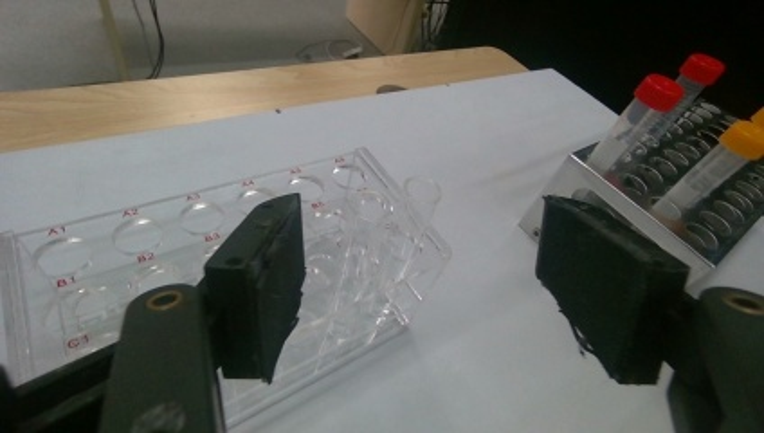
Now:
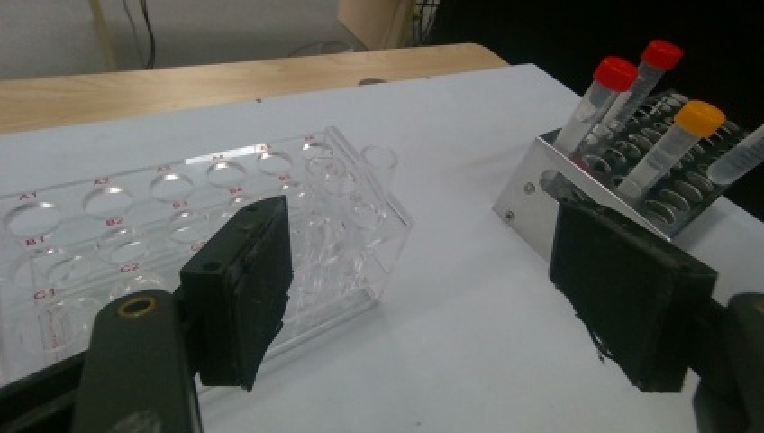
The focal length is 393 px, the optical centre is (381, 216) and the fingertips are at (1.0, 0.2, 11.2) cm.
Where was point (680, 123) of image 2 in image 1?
[725, 144]
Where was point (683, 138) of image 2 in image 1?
[729, 159]
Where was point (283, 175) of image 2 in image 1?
[316, 203]
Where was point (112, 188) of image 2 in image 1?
[141, 220]
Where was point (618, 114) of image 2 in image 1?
[652, 128]
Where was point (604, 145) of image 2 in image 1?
[638, 162]
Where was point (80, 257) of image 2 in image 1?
[111, 297]
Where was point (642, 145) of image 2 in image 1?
[677, 162]
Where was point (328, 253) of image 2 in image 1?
[363, 284]
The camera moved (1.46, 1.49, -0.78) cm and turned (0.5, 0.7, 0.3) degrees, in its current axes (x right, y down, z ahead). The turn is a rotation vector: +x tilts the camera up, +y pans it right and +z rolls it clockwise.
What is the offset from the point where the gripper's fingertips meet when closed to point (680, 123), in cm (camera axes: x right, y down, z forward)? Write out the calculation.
Match in image 1: (725, 144)
Lens distortion: small
With the camera's turn undone = (725, 144) rotated by (-0.5, -0.7, -0.3) degrees = (716, 147)
Shift in x = 716 − 680 = 36 px
Pixels from centre = 716 − 381 = 335 px
Depth = (focal length × move right − pixels from centre × move ahead) ÷ shift = (393 × 1.46 − 335 × (-0.78)) ÷ 36 = (573.78 − (-261.3)) ÷ 36 = 835.08 ÷ 36 = 23.2 cm
Right of the camera ≈ 17.9 cm
Down from the camera ≈ -5.6 cm
Offset = (right, down, depth) − fingertips = (17.9, -5.6, 23.2) − (1.0, 0.2, 11.2) = (16.9, -5.8, 12.0) cm
Would the fingertips close on that exact spot? no
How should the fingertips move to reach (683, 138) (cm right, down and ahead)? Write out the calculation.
Match in image 1: (729, 159)
Lens distortion: small
With the camera's turn undone = (729, 159) rotated by (-0.5, -0.7, -0.3) degrees = (720, 161)
Shift in x = 720 − 683 = 37 px
Pixels from centre = 720 − 381 = 339 px
Depth = (focal length × move right − pixels from centre × move ahead) ÷ shift = (393 × 1.46 − 339 × (-0.78)) ÷ 37 = (573.78 − (-264.42)) ÷ 37 = 838.2 ÷ 37 = 22.7 cm
Right of the camera ≈ 17.7 cm
Down from the camera ≈ -4.6 cm
Offset = (right, down, depth) − fingertips = (17.7, -4.6, 22.7) − (1.0, 0.2, 11.2) = (16.7, -4.8, 11.5) cm
Would the fingertips close on that exact spot? no
